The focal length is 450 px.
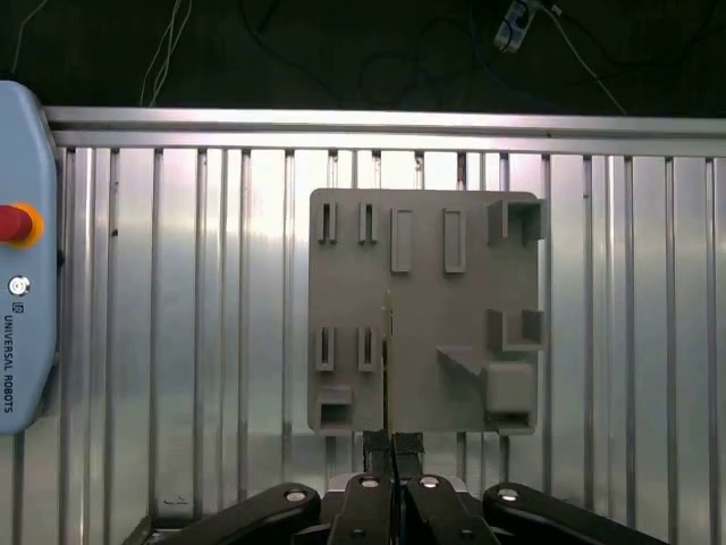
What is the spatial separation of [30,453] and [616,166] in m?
0.597

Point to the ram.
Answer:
(388, 363)

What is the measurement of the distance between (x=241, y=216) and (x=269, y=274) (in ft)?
0.193

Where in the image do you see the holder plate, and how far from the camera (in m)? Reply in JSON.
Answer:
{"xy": [427, 318], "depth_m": 0.404}

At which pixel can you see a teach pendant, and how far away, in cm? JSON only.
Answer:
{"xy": [24, 250], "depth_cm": 36.7}

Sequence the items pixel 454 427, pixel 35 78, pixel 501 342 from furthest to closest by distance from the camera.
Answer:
pixel 35 78, pixel 454 427, pixel 501 342

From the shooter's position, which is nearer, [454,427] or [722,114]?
[454,427]

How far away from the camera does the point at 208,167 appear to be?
40.9cm

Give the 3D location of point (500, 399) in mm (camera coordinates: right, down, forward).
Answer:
(83, 71, 265)

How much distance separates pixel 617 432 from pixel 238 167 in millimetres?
426

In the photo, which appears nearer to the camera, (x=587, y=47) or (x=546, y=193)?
(x=546, y=193)

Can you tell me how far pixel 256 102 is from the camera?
1248 mm

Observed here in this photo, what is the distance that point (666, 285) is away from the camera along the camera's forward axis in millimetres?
418

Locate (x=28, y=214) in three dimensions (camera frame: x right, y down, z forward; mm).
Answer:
(-275, -54, 368)

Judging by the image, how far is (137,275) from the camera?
0.404 meters

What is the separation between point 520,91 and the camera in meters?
1.270

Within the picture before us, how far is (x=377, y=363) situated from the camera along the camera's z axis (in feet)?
1.289

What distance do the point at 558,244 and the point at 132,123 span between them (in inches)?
16.10

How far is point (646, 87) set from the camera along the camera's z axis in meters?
1.283

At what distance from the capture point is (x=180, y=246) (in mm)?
406
